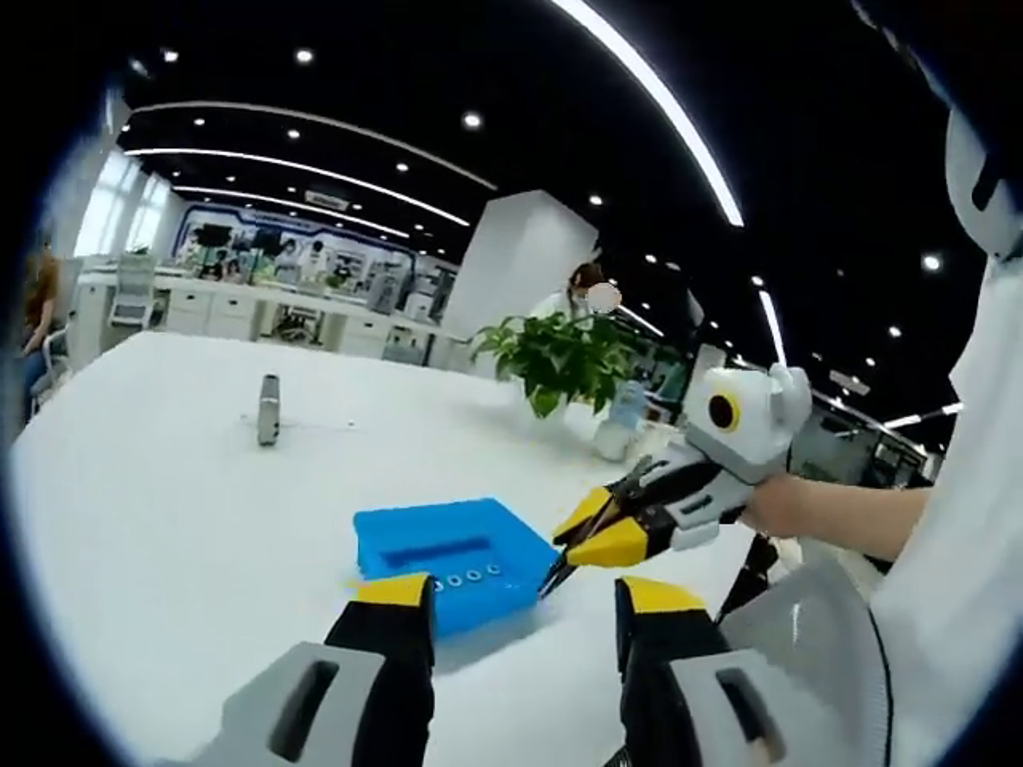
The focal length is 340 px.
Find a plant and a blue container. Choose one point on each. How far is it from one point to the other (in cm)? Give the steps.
Plant: pixel (566, 358), depth ~ 70.2 cm
Blue container: pixel (488, 560), depth ~ 33.4 cm
Gap in the image plane ~ 29.8 cm
Depth gap = 70.2 - 33.4 = 36.8 cm
Distance = sqrt(gap in the image plane**2 + depth gap**2) = sqrt(29.8**2 + 36.8**2) = 47.4 cm
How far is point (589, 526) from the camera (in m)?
0.195
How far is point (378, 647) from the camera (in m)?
0.061
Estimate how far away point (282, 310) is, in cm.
347.4
